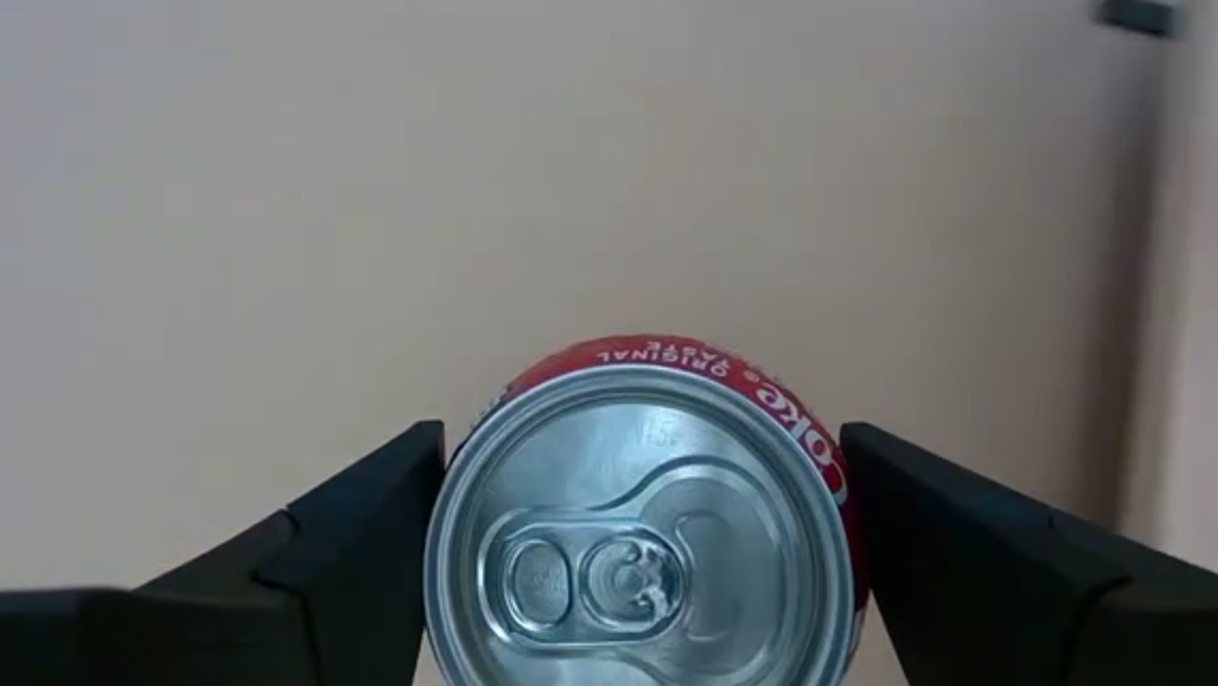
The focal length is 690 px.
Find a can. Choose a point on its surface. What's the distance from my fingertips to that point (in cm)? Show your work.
Where the fingertips would meet: pixel (645, 458), depth ≈ 11.0 cm
Can: pixel (644, 571), depth ≈ 8.9 cm
Ahead = object depth − fingertip depth = 8.9 − 11.0 = -2.1 cm
Right of the fingertips ≈ -0.2 cm
Down from the fingertips ≈ 1.1 cm
Total distance = √(ahead² + right² + down²) = √((-2.1)² + (-0.2)² + 1.1²) = 2.4 cm
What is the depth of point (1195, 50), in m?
0.20
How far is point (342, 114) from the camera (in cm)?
23.2
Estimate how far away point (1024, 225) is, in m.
0.23
